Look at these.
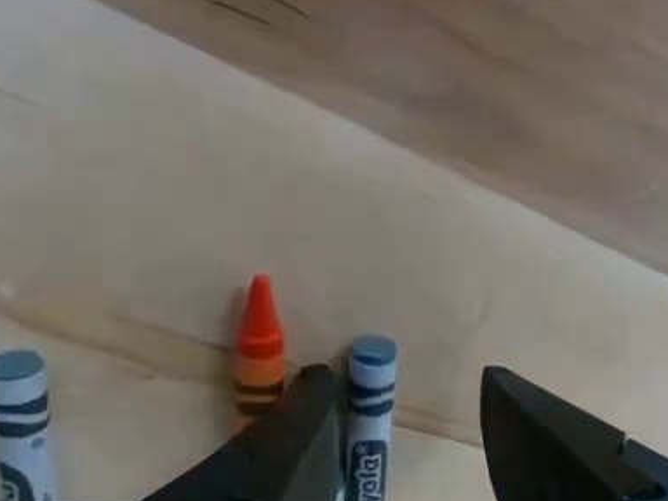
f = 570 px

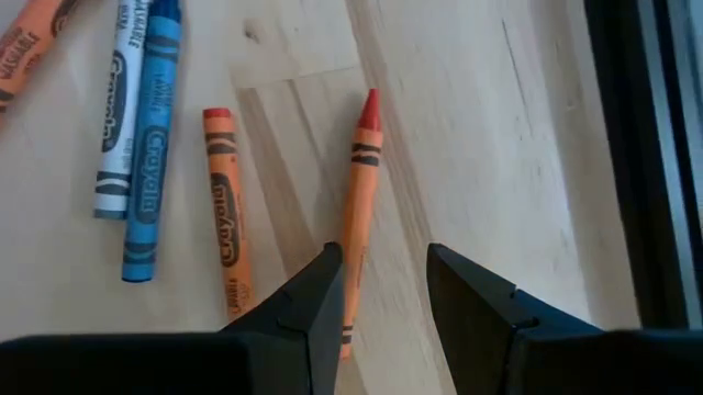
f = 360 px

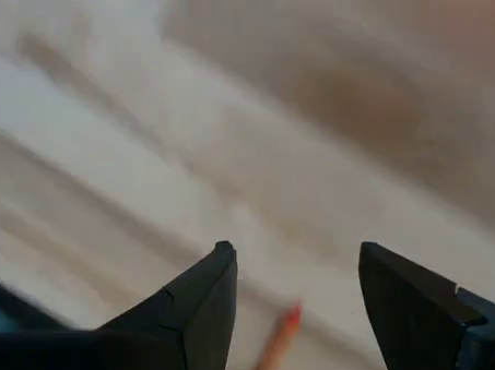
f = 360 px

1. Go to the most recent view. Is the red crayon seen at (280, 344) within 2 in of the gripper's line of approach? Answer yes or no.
No.
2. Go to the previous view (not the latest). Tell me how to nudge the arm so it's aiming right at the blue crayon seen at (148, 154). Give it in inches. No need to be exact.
That's 3 in left and 1 in up.
